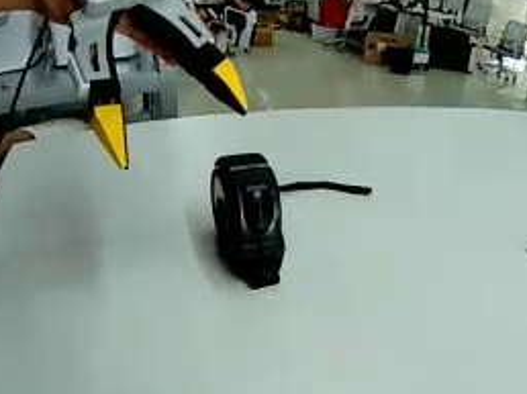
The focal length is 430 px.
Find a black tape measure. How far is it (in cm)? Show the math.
Pixel: (246, 192)
Opposite edges: (240, 154), (255, 285)
Apparent size = sqrt((255 - 240)^2 + (285 - 154)^2) = 132 px
Real size: about 10.7 cm
Depth = focal length * real size / apparent size = 430 * 10.7 / 132 = 34.9 cm
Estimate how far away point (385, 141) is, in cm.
63.7
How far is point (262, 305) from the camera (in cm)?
33.1
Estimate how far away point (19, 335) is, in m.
0.276
